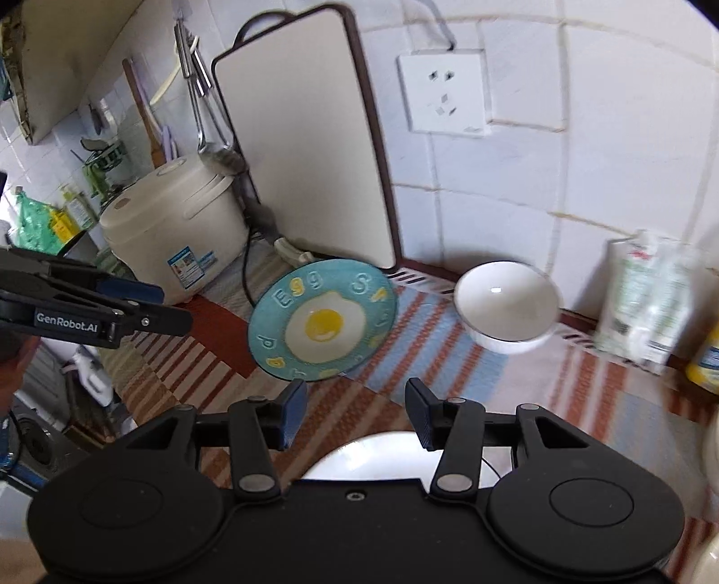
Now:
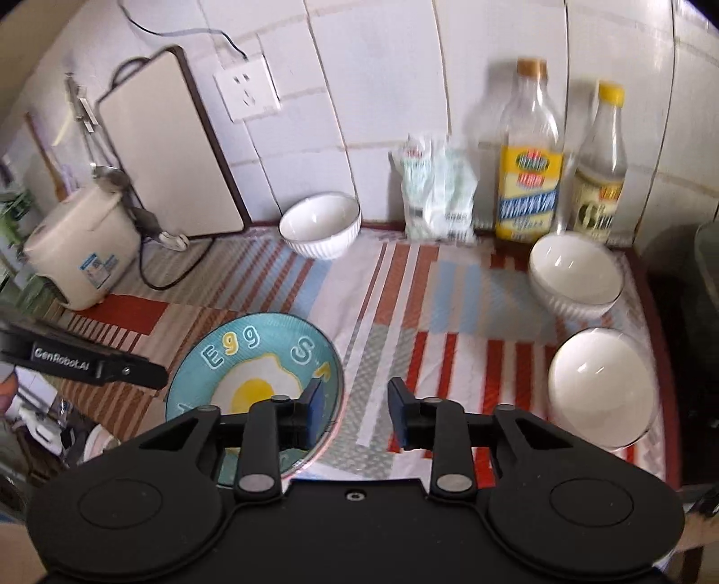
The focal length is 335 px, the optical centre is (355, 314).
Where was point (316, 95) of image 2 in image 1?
[544, 133]
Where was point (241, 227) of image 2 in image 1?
[390, 264]
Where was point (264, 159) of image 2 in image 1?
[443, 191]
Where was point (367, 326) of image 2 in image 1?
hidden
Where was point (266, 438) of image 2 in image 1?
on the gripper
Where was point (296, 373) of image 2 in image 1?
hidden
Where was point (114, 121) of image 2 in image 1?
[234, 86]
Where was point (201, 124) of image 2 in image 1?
[367, 122]
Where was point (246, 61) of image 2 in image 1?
[453, 53]
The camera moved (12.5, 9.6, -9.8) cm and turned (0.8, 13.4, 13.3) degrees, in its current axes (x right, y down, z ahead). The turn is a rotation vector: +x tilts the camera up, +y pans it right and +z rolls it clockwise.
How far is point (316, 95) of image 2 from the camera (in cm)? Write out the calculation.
Same point in image 1: (544, 133)
Lens distortion: too large to triangulate
Depth by eye ≈ 37.1 cm
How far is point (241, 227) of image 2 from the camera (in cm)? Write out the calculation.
Same point in image 1: (390, 264)
Lens distortion: too large to triangulate
Depth by eye ≈ 55.2 cm
